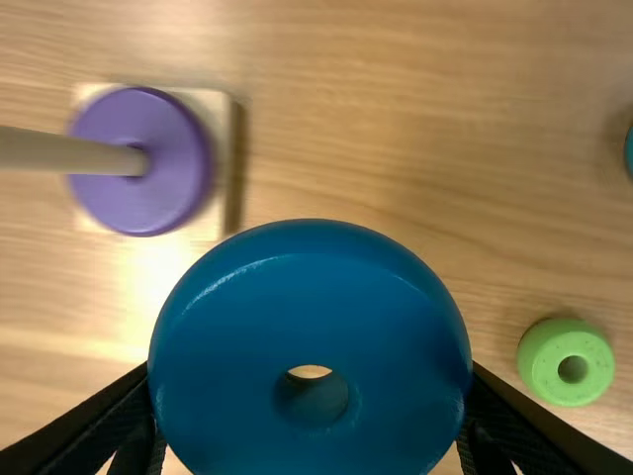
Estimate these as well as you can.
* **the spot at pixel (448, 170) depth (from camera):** 22.7 centimetres
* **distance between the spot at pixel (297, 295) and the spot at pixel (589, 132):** 23.7 centimetres
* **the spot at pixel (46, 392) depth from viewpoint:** 25.9 centimetres
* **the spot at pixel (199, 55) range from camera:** 22.2 centimetres
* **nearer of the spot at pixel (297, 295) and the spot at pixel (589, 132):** The spot at pixel (297, 295)
